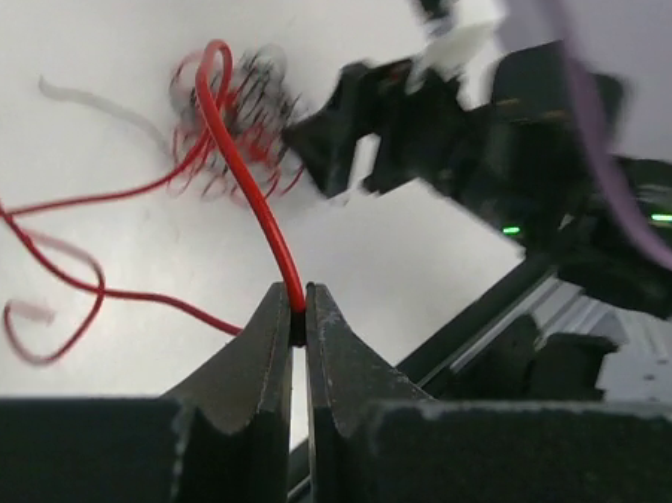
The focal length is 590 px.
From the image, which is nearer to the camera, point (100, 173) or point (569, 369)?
point (100, 173)

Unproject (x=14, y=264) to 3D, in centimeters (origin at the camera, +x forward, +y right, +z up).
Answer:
(39.6, -22.5, -0.9)

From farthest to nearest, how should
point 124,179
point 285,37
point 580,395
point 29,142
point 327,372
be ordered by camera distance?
1. point 285,37
2. point 580,395
3. point 124,179
4. point 29,142
5. point 327,372

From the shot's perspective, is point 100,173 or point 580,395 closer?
point 100,173

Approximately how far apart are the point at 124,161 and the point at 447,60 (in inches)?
10.01

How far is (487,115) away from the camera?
0.31m

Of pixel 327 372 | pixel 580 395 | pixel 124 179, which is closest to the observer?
pixel 327 372

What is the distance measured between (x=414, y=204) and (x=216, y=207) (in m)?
0.22

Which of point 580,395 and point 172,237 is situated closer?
point 172,237

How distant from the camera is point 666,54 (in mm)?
652

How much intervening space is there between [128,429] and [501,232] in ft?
1.15

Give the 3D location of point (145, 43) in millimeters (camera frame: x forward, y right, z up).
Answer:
(467, -157, 171)

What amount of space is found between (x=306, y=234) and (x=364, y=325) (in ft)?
0.34

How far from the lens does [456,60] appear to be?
37.1cm

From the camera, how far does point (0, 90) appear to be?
1.320 ft

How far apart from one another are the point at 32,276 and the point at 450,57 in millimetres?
321

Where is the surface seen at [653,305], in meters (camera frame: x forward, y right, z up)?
(0.327, 0.173, -0.029)

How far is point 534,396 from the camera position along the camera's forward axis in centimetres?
53.8

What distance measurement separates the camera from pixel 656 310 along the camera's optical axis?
33.0 cm

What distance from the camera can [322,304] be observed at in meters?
0.12

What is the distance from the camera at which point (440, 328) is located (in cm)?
61.3

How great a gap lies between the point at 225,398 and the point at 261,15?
0.52 m

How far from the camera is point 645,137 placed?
71.1 centimetres
